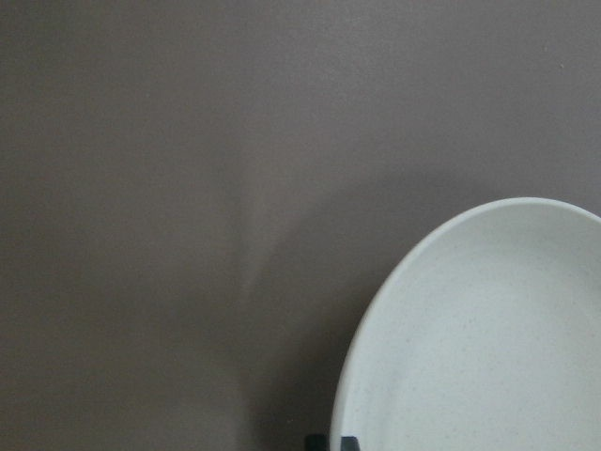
1. The spot at pixel column 399, row 185 is it farther from camera than the spot at pixel column 162, row 158?
yes
2. distance from the spot at pixel column 134, row 59 to the spot at pixel column 399, row 185? No need to be exact.
13 centimetres
3. Work out how much farther the spot at pixel column 454, row 57 lies from the camera than the spot at pixel column 134, row 59 does. No need to be exact.
5 centimetres
